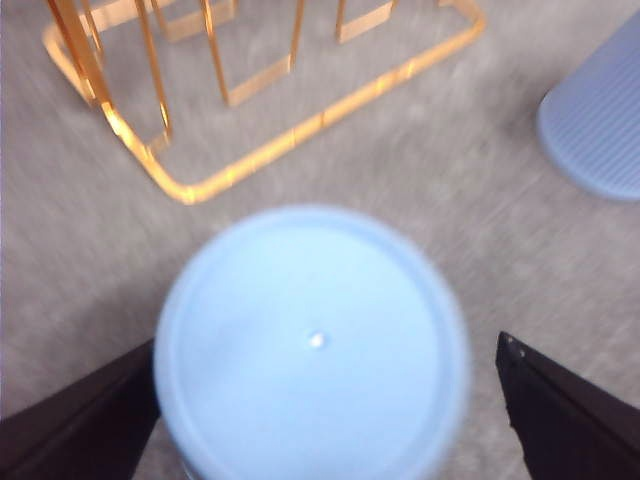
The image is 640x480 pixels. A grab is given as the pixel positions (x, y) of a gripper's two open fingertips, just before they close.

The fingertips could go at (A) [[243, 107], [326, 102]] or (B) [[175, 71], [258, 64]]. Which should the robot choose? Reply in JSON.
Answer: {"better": "B", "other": "misses"}

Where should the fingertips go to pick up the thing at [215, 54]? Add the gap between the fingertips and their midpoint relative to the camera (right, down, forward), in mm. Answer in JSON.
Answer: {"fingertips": [[192, 70], [242, 66]], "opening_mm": 26, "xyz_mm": [-62, -92, 245]}

